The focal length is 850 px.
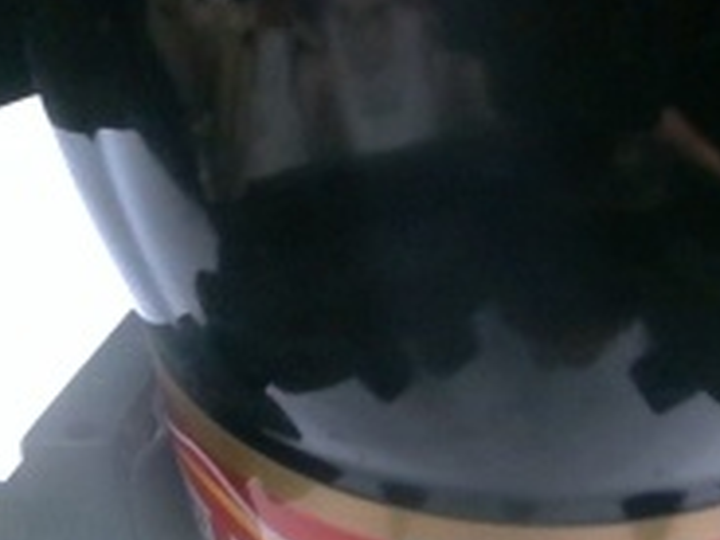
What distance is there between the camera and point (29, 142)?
16.14 inches

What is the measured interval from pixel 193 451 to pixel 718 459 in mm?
30

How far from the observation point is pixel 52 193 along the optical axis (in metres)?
0.365

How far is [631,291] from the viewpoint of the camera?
1.34 inches

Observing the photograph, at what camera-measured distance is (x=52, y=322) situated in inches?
11.31

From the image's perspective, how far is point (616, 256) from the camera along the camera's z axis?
0.033 meters

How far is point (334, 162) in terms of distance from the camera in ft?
0.109

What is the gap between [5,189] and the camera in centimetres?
37.0

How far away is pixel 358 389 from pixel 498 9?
0.018 m

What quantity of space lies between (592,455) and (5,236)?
33.3 cm

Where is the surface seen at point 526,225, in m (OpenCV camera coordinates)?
(0.007, -0.002, 0.033)

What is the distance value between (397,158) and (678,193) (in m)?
0.011

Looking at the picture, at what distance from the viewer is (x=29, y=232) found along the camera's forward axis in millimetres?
339

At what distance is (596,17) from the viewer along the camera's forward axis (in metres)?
0.030

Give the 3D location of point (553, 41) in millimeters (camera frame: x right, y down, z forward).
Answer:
(7, -8, 30)

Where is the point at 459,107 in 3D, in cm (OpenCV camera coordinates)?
(0.4, -0.6, 3.1)
